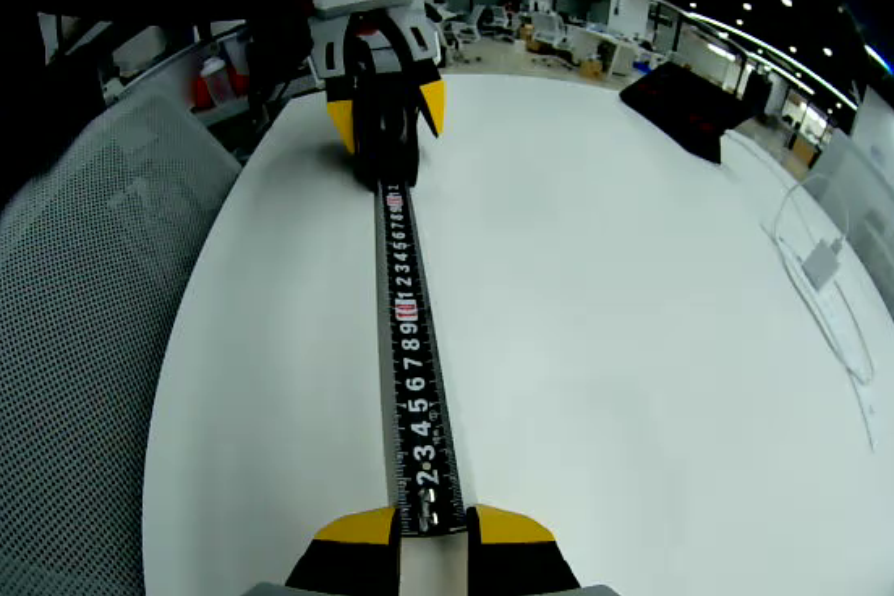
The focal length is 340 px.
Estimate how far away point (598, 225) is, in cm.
20.9
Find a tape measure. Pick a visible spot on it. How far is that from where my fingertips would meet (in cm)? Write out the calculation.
Where the fingertips would meet: pixel (443, 492), depth ≈ 12.5 cm
Tape measure: pixel (428, 496), depth ≈ 11.6 cm
Forward = object depth - fingertip depth = 11.6 - 12.5 = -0.9 cm
Right of the fingertips ≈ -0.6 cm
Down from the fingertips ≈ -0.3 cm
Distance = √(forward² + right² + down²) = √((-0.9)² + (-0.6)² + (-0.3)²) = 1.1 cm
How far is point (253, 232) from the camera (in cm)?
21.8
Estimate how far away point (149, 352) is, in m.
0.18
